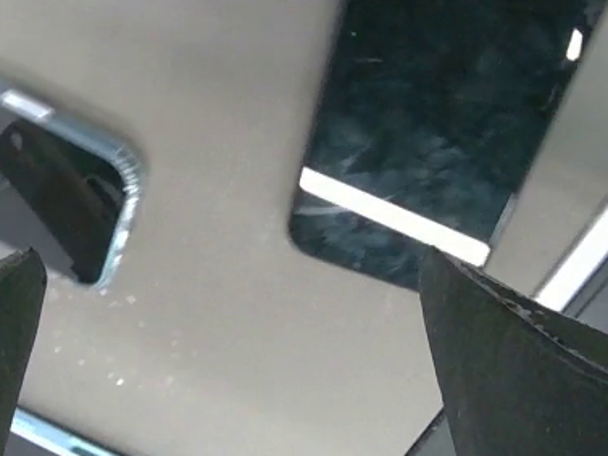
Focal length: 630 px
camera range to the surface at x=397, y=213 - 8.8 inches
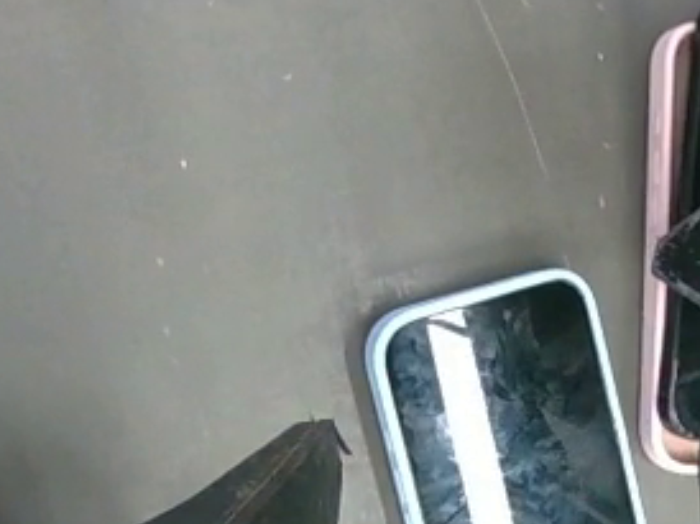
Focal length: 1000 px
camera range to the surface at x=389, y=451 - 11.6 inches
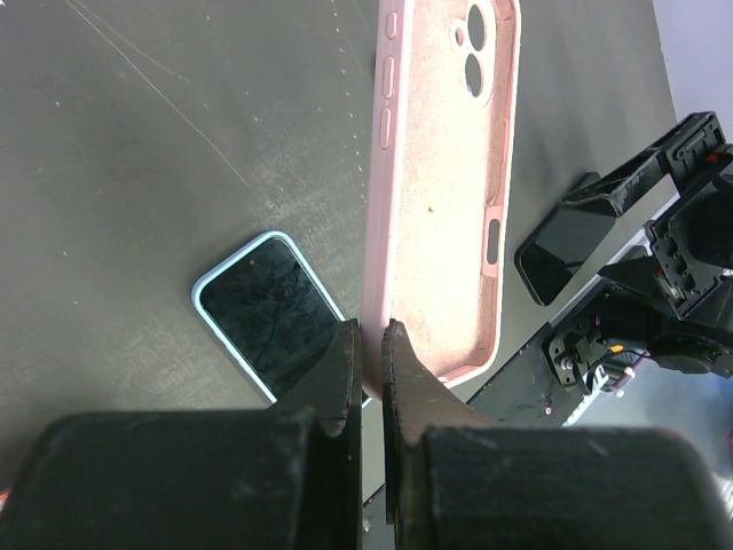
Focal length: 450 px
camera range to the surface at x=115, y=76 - 9.9 inches
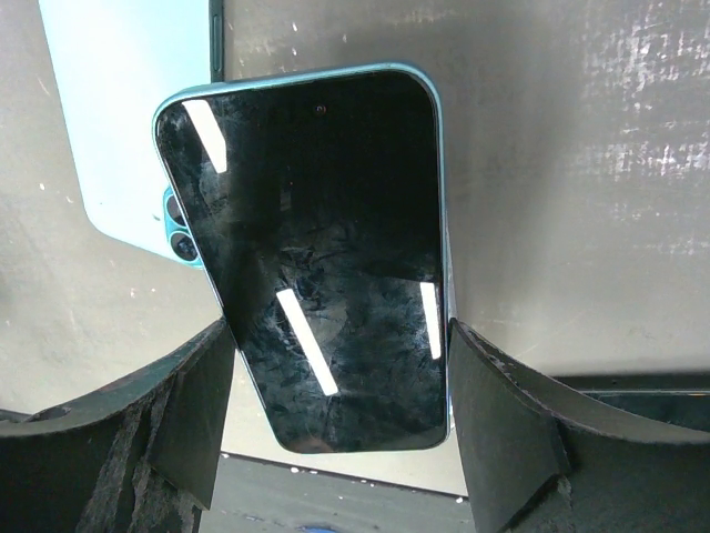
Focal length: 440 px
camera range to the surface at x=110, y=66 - 6.3 inches
